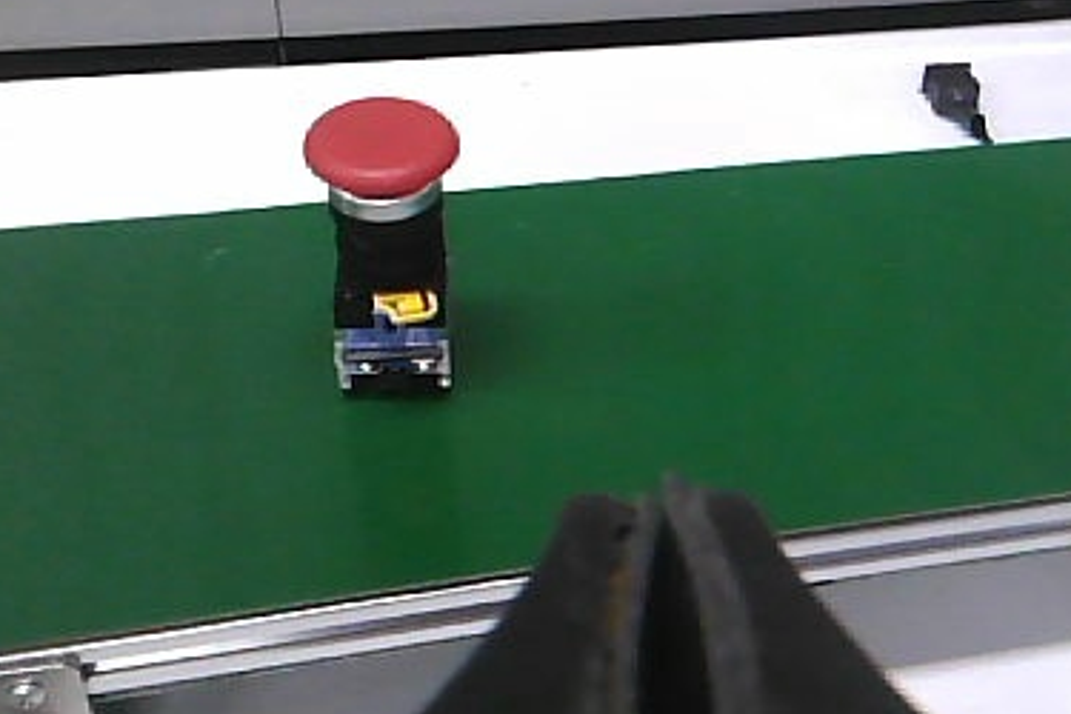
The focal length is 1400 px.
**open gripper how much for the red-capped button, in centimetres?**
3.7

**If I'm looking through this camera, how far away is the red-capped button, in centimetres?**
34.5

